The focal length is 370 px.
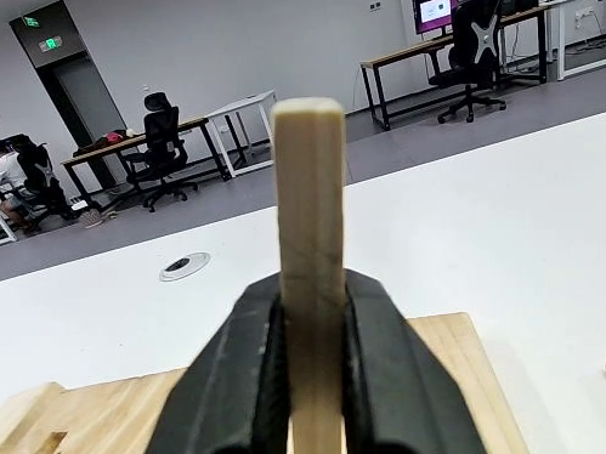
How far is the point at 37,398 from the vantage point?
0.786 feet

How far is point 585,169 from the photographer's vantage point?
0.338m

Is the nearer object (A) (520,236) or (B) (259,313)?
(B) (259,313)

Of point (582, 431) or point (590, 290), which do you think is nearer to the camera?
point (582, 431)

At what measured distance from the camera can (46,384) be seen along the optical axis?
25.2 centimetres

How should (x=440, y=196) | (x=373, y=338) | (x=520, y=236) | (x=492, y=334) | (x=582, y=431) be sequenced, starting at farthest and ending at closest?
(x=440, y=196) → (x=520, y=236) → (x=492, y=334) → (x=582, y=431) → (x=373, y=338)

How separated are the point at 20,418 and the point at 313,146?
26.9cm

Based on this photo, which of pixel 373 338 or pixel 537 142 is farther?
pixel 537 142

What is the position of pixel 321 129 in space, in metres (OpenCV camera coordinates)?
(0.003, -0.018, 0.068)

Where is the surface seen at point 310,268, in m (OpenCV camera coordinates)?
(0.001, 0.008, 0.072)

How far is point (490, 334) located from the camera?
0.657ft

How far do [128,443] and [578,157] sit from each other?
44.4 centimetres

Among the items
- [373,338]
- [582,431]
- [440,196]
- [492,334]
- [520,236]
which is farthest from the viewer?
[440,196]

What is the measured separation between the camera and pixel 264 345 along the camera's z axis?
2.58 inches

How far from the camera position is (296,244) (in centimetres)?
7.1

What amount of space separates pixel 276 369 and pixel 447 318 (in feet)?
0.508

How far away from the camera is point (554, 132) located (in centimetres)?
43.3

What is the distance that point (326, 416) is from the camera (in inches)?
3.16

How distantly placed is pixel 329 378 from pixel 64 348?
0.371 metres

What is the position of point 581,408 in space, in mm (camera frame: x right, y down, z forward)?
(120, 78, 149)

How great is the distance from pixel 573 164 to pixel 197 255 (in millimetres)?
417

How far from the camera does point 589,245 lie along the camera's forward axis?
0.240 m

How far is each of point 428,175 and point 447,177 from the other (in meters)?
0.028
